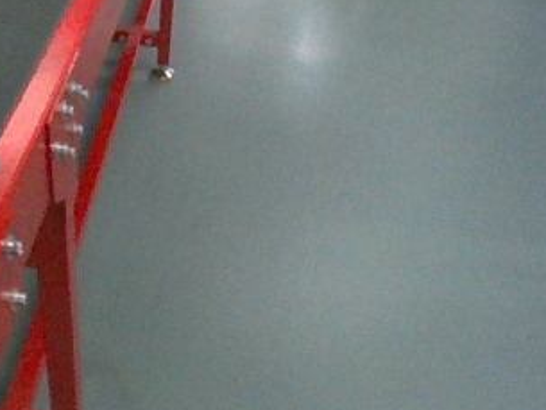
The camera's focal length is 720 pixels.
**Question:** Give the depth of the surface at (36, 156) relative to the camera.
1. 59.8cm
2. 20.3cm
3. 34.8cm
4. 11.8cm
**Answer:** 1.

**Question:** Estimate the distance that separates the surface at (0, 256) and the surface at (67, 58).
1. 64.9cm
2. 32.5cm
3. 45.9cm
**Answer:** 2.

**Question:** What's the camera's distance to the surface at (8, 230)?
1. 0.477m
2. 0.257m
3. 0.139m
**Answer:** 1.

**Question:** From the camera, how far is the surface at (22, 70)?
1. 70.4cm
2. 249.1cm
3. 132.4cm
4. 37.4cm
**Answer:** 1.

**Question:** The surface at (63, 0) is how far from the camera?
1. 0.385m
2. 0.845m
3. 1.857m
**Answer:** 2.

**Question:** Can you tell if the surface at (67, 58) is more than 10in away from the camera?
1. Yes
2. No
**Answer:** 1.

